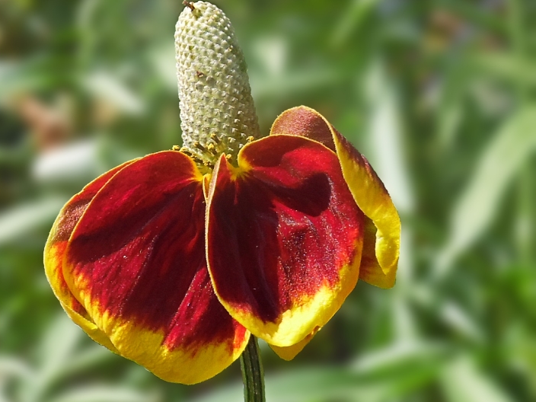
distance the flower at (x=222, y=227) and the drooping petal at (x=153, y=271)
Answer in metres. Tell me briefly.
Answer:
Just about 0.012m.
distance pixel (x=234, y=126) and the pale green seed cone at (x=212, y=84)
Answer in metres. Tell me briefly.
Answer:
Just about 0.007m.
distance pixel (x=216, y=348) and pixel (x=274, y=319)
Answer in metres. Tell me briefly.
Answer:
Just about 0.009m.
